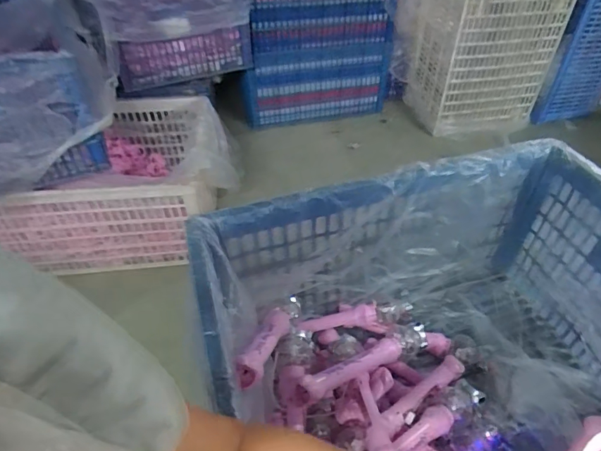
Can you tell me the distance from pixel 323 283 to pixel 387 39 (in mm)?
1760

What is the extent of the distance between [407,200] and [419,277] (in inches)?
10.36

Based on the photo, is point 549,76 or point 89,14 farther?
point 549,76

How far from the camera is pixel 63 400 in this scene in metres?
0.214

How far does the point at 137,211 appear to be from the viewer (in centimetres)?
156.5

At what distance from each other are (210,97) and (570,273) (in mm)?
1545

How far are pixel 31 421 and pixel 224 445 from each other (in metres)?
0.200

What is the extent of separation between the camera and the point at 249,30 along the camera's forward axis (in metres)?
1.905

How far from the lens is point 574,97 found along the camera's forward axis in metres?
2.401

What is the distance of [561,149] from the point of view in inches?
37.06

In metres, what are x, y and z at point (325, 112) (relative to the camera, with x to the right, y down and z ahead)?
(0.143, -0.622, 2.433)

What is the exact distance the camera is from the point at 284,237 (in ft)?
2.898

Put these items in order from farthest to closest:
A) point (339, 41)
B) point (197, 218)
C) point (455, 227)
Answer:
1. point (339, 41)
2. point (455, 227)
3. point (197, 218)

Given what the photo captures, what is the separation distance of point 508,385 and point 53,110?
4.532ft

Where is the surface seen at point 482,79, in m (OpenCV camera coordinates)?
(0.933, -0.743, 2.193)

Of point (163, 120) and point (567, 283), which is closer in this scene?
point (567, 283)

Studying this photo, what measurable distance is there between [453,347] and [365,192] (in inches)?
16.41

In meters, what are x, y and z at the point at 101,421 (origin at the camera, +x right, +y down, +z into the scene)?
(-0.096, 0.096, 0.224)

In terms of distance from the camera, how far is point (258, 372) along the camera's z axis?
25.91 inches

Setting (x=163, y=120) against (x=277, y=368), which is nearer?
(x=277, y=368)

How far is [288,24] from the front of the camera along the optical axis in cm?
200.6

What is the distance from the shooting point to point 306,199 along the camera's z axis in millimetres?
840

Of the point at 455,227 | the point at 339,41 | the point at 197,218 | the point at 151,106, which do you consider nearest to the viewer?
the point at 197,218
